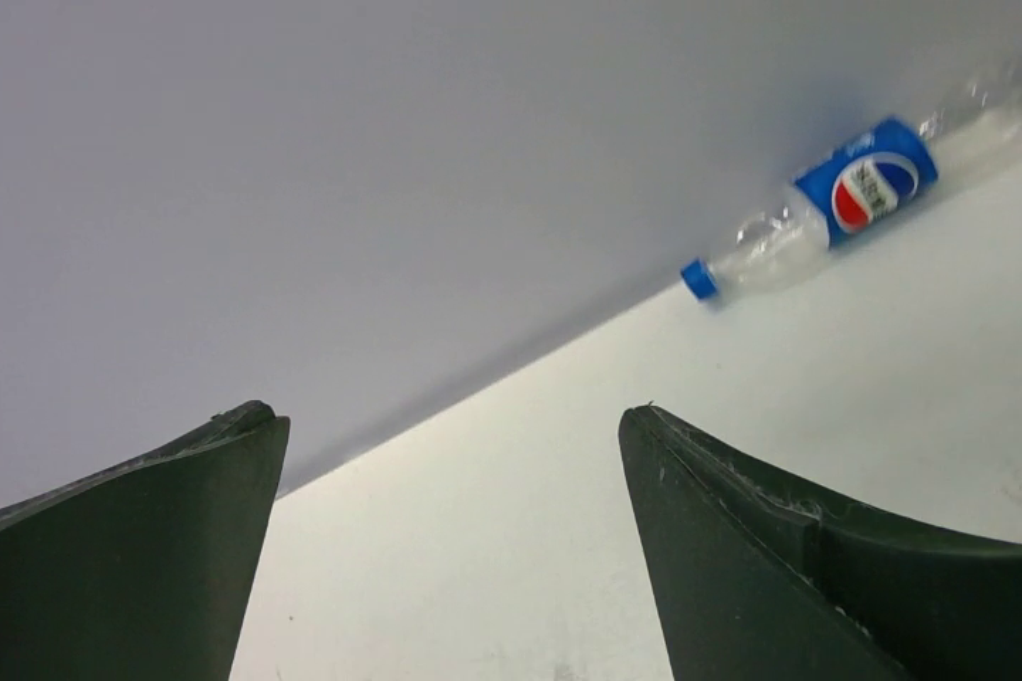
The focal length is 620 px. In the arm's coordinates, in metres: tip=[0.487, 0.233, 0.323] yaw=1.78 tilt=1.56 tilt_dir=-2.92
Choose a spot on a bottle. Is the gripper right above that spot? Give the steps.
Bottle: pixel (887, 163)
Spot straight below the gripper: (792, 653)
Gap right in the image ≈ 0.158 m
Gap up in the image ≈ 0.261 m
Image right, in the arm's axes = (cos(yaw), sin(yaw)) = (cos(1.78), sin(1.78)) = (-0.208, 0.978)
Image up, in the arm's axes = (-sin(yaw), cos(yaw)) = (-0.978, -0.208)
Move = gap right * image right + gap up * image up = 0.158 * (-0.208, 0.978) + 0.261 * (-0.978, -0.208) = (-0.288, 0.100) m
New position = tip + move = (0.487, 0.233) + (-0.288, 0.100) = (0.199, 0.333) m
Length of the move = sqrt((-0.288)^2 + 0.100^2) = 0.305 m
Lined up (within 0.02 m)? 0.305 >= 0.02, so no
